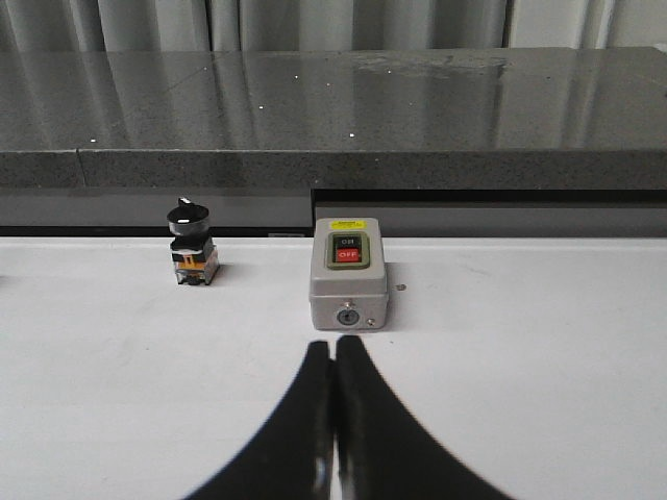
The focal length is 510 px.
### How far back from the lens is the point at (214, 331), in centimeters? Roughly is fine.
40 centimeters

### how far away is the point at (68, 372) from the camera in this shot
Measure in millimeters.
362 millimeters

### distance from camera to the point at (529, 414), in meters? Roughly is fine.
0.32 meters

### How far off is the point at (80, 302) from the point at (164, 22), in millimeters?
829 millimeters

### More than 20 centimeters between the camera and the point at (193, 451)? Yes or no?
yes

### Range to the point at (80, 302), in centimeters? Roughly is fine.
44 centimeters

